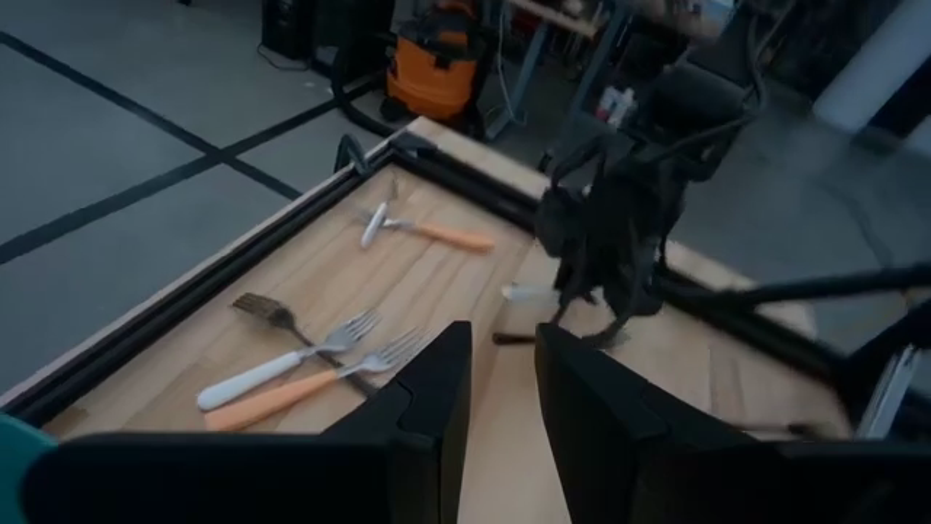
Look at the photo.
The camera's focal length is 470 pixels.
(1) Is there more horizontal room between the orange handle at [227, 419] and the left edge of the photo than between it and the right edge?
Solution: no
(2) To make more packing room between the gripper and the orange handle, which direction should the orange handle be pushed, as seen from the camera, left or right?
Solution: left
